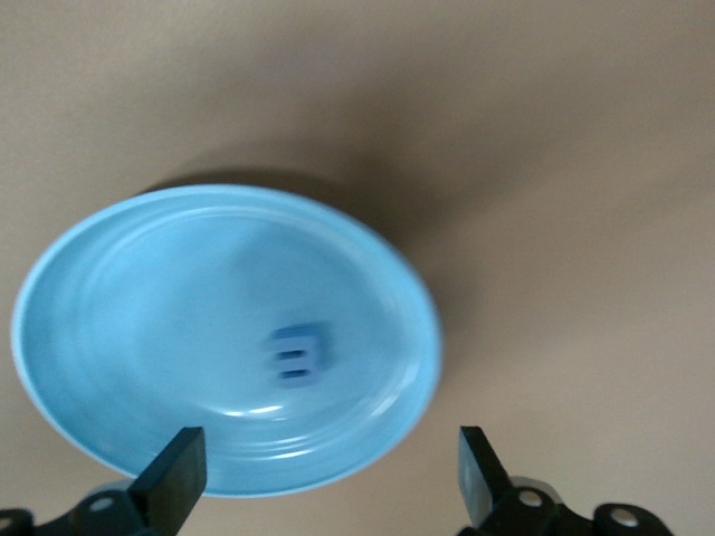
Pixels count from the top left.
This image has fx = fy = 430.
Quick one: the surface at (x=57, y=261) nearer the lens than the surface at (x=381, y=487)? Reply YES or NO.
YES
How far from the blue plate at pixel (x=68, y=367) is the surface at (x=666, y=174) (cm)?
Roughly 30.9 cm
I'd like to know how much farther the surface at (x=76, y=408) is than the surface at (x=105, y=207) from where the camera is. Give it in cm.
Roughly 2.9 cm
